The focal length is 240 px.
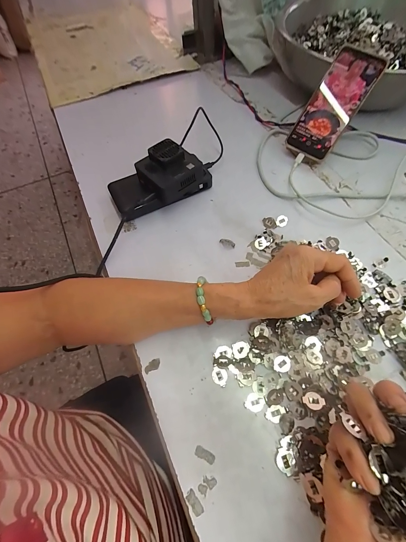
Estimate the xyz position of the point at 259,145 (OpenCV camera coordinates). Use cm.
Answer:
(10.6, -23.7, 45.9)

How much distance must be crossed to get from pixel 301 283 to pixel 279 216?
162 millimetres

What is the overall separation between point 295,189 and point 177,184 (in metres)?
0.194

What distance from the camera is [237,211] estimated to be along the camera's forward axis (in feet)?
1.252

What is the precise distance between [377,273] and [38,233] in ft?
5.722

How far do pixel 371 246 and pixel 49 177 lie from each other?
220.5 cm

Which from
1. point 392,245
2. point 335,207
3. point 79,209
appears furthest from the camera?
point 79,209

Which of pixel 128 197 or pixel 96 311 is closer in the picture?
pixel 96 311

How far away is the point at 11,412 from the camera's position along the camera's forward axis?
222mm

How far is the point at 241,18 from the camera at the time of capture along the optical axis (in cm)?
53.2

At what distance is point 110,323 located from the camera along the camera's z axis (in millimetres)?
260

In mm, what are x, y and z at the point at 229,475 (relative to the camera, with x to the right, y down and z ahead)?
(24, 190, 226)

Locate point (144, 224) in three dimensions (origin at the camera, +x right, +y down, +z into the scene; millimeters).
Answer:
(-91, -72, 377)

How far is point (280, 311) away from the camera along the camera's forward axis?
0.768 ft

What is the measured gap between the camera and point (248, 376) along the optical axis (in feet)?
0.861

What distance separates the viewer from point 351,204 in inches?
15.01

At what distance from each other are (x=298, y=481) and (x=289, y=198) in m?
0.352

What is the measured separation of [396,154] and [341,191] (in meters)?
0.128

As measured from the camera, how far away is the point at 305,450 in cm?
22.9

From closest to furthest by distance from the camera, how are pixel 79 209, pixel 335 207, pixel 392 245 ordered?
pixel 392 245
pixel 335 207
pixel 79 209

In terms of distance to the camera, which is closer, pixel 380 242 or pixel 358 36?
pixel 380 242

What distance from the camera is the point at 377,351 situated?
27.3cm

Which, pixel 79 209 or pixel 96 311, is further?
pixel 79 209
